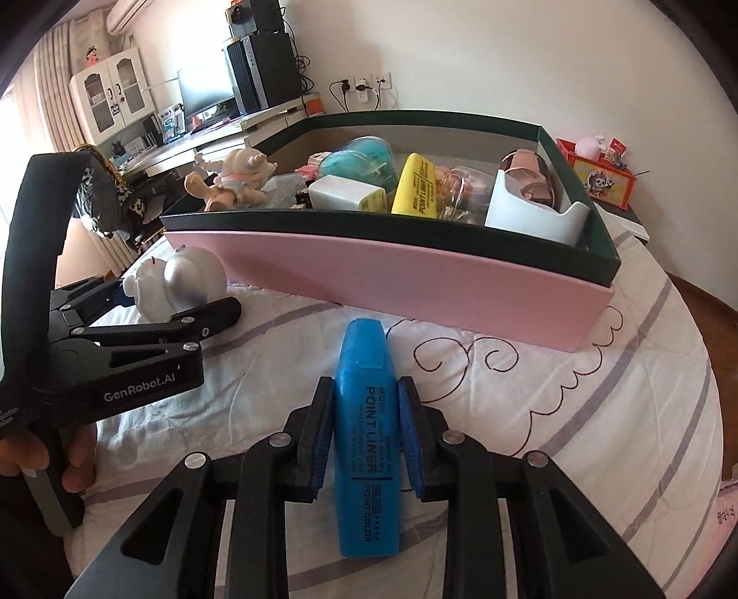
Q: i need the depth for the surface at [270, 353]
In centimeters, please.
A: Roughly 14.3 centimeters
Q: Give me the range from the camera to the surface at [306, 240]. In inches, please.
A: Roughly 5.1 inches
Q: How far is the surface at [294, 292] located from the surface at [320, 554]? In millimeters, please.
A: Roughly 139 millimeters
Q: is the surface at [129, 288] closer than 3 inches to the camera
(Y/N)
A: N
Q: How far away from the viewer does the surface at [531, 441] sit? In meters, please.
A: Roughly 0.093 meters
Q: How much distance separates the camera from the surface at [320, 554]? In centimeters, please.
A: Roughly 7.9 centimeters
